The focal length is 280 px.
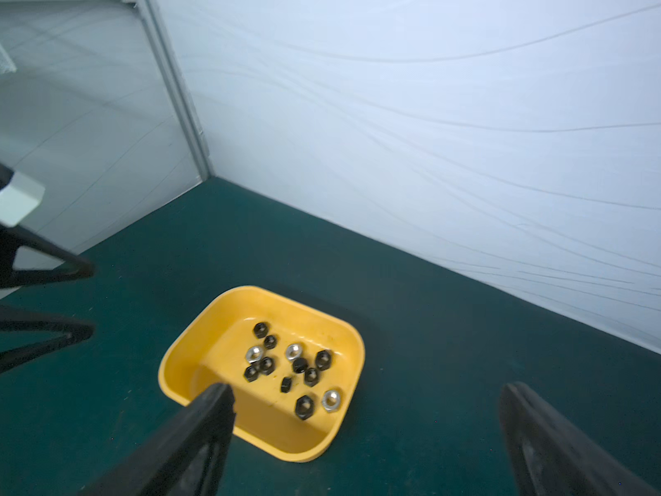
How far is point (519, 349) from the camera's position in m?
0.436

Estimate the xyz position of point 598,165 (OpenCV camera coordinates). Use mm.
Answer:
(364, -104, 335)

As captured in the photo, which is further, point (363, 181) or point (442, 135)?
point (363, 181)

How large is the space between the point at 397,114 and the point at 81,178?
63.1 cm

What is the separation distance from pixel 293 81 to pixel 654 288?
68.2cm

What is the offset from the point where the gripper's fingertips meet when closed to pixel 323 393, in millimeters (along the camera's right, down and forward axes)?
(-19, 144, 308)

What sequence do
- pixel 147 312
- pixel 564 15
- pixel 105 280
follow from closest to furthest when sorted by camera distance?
1. pixel 564 15
2. pixel 147 312
3. pixel 105 280

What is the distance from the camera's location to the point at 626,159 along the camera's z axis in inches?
12.39

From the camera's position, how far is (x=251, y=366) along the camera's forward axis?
43.8 cm

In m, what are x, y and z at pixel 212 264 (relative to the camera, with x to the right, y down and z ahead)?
(-0.240, 0.030, 0.610)

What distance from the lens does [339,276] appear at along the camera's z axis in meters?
0.573

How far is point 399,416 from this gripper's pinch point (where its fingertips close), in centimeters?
34.5

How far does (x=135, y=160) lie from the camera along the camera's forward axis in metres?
0.679

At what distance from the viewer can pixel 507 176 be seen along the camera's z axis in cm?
40.8

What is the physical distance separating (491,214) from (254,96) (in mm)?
533

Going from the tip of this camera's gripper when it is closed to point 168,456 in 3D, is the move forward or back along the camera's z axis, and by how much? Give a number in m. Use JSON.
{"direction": "back", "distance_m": 0.025}

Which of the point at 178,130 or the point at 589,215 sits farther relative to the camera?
the point at 178,130

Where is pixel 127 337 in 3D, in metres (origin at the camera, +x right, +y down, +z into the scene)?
(-0.327, 0.134, 0.498)

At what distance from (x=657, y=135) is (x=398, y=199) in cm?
36.6

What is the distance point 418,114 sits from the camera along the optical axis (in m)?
0.438

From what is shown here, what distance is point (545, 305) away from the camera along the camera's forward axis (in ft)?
1.595

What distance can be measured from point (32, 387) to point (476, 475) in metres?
0.610

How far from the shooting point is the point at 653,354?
16.24 inches

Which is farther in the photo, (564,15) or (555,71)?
(555,71)

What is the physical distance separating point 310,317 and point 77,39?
61.8 cm

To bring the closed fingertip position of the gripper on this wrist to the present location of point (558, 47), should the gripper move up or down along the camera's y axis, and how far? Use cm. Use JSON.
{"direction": "up", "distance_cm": 27.5}

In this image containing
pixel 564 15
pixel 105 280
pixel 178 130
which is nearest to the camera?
pixel 564 15
